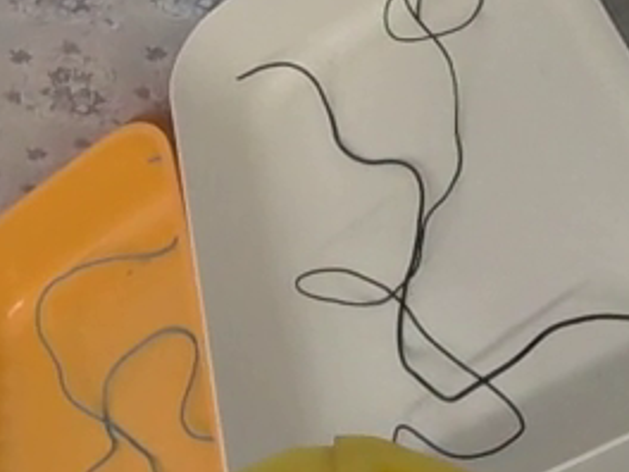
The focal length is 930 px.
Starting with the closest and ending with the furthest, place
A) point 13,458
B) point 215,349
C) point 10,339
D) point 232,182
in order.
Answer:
point 215,349, point 232,182, point 13,458, point 10,339

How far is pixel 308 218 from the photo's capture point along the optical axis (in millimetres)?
580

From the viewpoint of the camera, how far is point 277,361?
1.715 ft

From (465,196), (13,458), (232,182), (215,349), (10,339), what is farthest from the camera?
(10,339)

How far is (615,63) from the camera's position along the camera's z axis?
485mm

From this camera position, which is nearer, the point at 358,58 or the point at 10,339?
the point at 358,58

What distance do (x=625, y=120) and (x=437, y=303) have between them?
0.451ft

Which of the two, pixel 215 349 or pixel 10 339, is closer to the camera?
pixel 215 349

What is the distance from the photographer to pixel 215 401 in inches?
18.34

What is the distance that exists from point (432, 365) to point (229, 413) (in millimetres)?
106

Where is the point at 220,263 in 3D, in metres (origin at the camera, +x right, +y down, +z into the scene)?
(-0.053, 0.014, 0.531)

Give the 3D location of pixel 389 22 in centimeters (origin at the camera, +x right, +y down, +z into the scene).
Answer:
(5.0, -14.1, 60.2)

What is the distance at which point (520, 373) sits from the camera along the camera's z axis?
0.46 m

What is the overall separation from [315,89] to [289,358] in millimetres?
187

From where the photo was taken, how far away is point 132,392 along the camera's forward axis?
2.007 feet

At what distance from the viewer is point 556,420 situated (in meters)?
0.44

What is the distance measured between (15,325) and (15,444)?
9.1cm

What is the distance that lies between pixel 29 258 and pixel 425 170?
1.024 feet

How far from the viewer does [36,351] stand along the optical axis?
685mm

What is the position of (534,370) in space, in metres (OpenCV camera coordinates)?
(0.106, 0.064, 0.455)

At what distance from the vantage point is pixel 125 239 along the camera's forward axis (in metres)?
0.67

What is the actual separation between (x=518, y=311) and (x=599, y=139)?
0.10 m

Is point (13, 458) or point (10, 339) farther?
point (10, 339)
